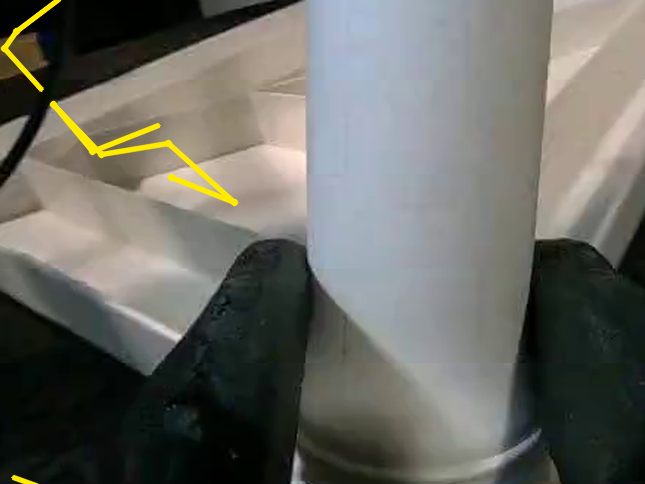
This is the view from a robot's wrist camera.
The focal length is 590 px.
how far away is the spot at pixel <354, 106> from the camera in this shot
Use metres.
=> About 0.086 m
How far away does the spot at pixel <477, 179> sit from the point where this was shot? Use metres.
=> About 0.085 m
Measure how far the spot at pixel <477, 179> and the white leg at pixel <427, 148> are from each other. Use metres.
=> About 0.009 m
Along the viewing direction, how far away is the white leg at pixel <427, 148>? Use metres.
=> About 0.083 m
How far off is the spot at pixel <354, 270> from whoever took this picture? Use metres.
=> About 0.090 m
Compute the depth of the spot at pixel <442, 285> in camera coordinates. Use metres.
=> About 0.087 m
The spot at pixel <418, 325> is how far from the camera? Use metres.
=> About 0.088 m
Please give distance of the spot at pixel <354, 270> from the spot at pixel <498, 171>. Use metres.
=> About 0.026 m
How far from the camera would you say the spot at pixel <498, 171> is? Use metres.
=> About 0.086 m
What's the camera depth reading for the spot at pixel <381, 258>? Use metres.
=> About 0.088 m
